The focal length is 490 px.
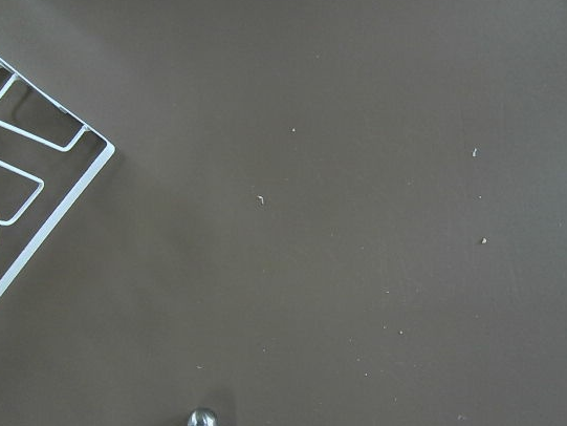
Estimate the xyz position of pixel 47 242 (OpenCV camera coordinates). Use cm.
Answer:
(-19.0, 2.4, 38.8)

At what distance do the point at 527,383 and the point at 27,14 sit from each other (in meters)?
0.509

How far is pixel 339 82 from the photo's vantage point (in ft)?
1.341

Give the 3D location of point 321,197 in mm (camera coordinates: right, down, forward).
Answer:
(30, -12, 392)

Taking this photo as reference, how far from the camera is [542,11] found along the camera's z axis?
41.8 cm

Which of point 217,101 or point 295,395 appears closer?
point 295,395

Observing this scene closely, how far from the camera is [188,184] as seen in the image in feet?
1.295

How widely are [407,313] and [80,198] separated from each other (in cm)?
27.6

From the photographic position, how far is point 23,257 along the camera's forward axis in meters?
0.377

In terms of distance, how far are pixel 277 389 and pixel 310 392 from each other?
0.025 meters

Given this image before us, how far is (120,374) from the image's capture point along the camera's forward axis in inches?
14.57

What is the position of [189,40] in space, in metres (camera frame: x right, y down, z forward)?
(-0.081, -0.148, 0.416)

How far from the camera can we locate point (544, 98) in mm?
405

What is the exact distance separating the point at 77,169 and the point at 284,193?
0.171 meters

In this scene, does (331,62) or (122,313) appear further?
(331,62)

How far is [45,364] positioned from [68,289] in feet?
0.195

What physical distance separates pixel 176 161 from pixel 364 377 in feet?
0.737

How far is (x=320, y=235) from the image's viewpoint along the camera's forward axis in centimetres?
38.7

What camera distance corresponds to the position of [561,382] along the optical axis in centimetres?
36.7

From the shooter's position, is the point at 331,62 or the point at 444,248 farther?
the point at 331,62

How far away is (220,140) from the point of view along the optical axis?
401 mm
